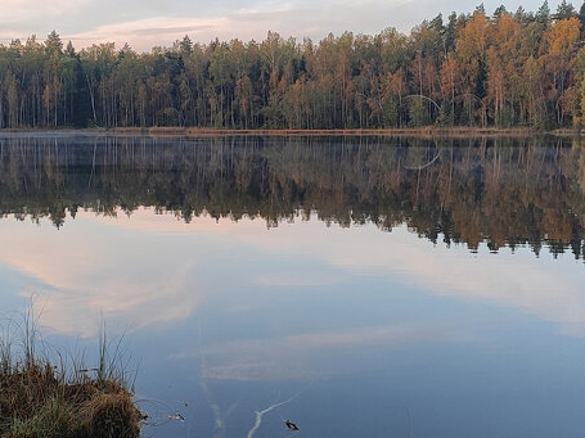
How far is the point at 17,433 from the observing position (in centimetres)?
613

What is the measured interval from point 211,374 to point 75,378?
1661mm

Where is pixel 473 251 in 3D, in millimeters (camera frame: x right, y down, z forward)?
(3930, 720, 16624)

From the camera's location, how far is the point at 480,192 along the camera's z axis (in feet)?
94.5

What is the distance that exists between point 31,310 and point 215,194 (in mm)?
17254

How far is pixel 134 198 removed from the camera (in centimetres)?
2643

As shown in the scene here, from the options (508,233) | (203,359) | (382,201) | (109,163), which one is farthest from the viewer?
(109,163)

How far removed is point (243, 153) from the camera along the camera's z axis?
55818 mm

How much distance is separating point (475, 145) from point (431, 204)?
44.5 meters

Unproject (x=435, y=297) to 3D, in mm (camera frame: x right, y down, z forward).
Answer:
(2297, 1298, 12309)

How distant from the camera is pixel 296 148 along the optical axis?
211ft

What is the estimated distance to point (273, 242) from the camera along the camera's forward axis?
17.5 m

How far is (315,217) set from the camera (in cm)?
2171

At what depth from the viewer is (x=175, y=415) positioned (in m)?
7.22

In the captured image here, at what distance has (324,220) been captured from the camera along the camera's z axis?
69.6ft

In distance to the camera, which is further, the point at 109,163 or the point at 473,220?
the point at 109,163

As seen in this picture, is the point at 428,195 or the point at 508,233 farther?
the point at 428,195

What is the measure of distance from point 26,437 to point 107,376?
1.32m

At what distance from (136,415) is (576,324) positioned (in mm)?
6819

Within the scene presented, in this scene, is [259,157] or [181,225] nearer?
[181,225]

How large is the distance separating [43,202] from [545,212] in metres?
16.3

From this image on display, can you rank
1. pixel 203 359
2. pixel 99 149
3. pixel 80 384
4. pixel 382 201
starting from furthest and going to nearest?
pixel 99 149, pixel 382 201, pixel 203 359, pixel 80 384

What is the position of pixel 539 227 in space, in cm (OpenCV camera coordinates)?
(638, 25, 1993)
